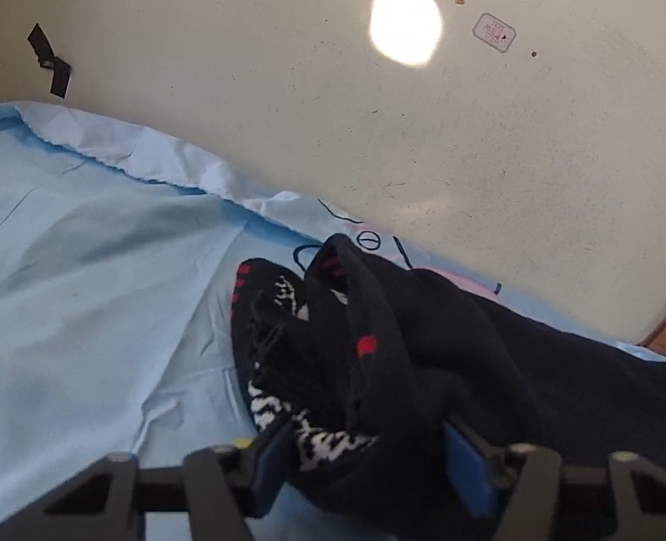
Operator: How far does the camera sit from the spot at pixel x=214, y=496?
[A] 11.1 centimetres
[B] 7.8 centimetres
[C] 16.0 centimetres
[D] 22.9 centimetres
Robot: [B]
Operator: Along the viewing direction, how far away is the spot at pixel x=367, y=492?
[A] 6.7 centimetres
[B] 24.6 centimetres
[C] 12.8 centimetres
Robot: [C]
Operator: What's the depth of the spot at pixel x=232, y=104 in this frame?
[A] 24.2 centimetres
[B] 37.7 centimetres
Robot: [B]
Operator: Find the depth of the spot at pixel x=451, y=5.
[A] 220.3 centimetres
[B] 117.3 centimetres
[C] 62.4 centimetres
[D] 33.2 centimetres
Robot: [D]
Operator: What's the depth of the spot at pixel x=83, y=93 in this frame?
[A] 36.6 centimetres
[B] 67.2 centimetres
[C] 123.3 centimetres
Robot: [A]
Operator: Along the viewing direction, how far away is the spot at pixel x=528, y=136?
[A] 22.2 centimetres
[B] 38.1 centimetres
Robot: [B]
